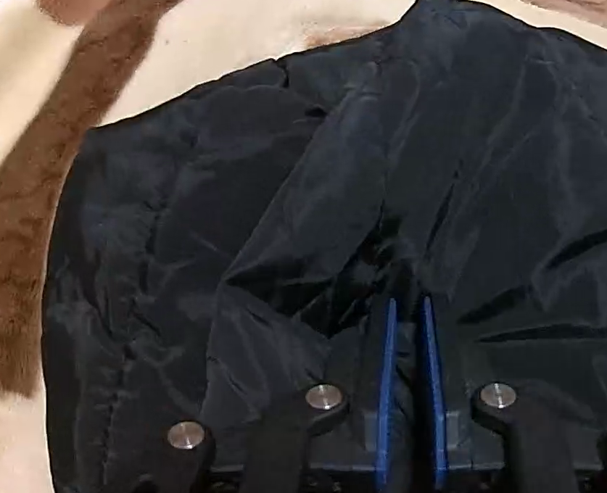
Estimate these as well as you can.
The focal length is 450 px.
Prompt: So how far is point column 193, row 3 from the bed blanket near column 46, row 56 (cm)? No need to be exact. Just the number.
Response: 10

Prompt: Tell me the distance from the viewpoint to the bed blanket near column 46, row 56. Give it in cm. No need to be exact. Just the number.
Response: 23

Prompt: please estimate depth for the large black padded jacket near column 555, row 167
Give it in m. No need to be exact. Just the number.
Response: 0.12

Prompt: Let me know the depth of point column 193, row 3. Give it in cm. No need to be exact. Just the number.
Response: 25

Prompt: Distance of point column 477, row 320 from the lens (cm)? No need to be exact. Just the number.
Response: 11

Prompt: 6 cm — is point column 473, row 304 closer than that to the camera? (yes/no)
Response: no

